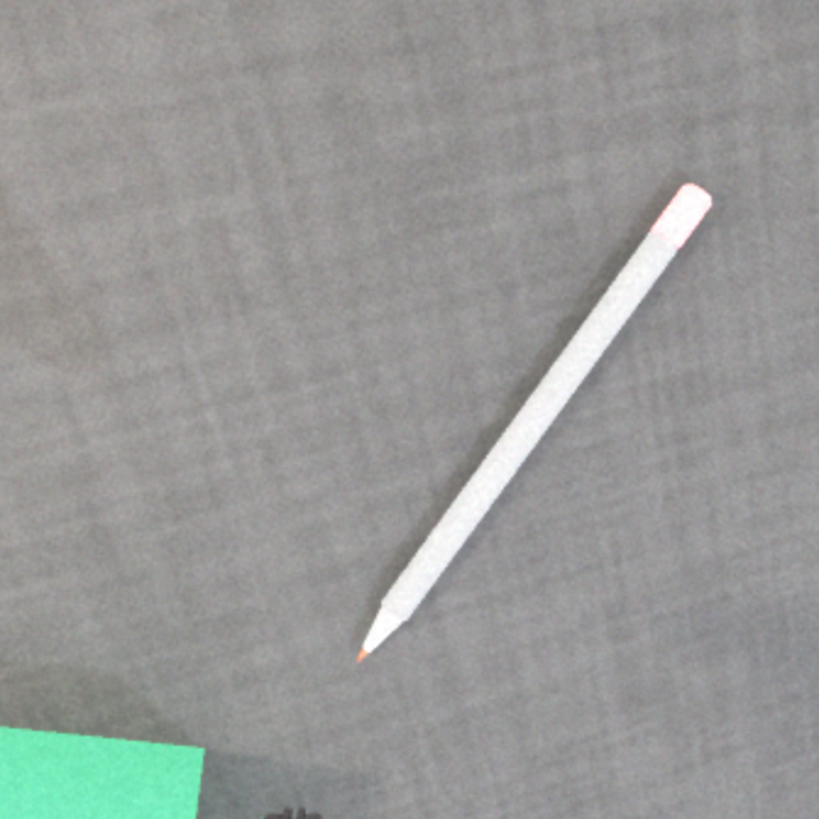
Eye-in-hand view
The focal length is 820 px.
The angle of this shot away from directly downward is 18 deg.
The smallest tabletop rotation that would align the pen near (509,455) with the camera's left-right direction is 55 deg.
